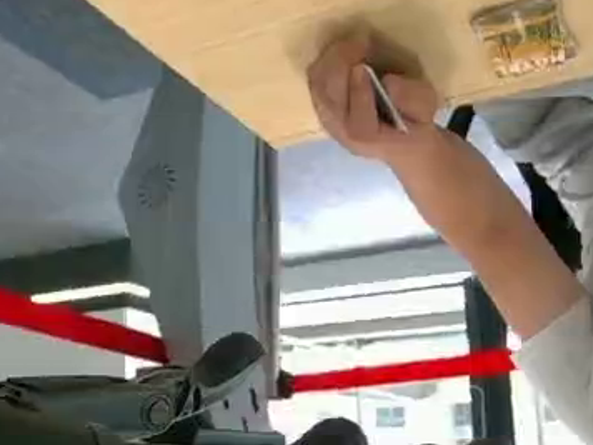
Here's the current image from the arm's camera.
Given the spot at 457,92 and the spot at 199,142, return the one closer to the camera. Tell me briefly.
The spot at 457,92 is nearer the lens.
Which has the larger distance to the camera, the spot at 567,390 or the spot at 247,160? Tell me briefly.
The spot at 247,160, by depth.
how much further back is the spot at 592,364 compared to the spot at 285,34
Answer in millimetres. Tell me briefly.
The spot at 592,364 is 253 mm farther back.
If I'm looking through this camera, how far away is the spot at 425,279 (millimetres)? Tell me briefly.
The spot at 425,279 sits about 3556 mm away.
